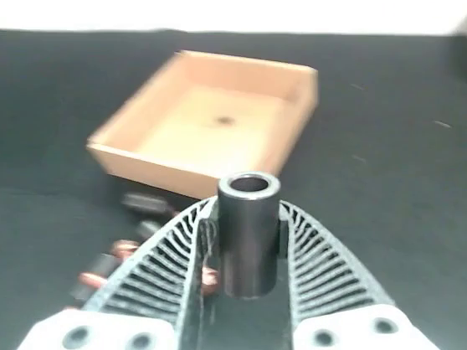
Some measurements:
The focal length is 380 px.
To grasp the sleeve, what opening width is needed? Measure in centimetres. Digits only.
1.9
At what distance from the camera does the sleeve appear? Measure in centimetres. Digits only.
11.9
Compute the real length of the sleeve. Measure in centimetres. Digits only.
4.2
